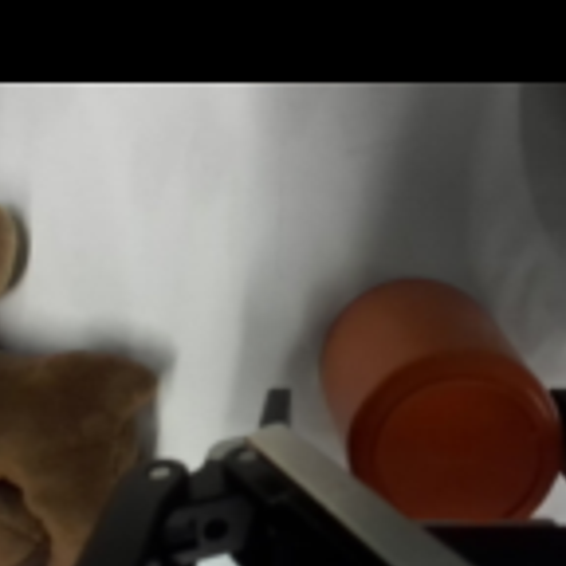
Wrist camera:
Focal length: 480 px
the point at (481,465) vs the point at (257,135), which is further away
point at (257,135)

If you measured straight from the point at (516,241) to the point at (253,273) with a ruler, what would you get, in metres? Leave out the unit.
0.106

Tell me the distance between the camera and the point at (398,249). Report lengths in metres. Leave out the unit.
0.190

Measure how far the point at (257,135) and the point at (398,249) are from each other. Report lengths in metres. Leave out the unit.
0.071

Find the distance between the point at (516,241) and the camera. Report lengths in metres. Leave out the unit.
0.184

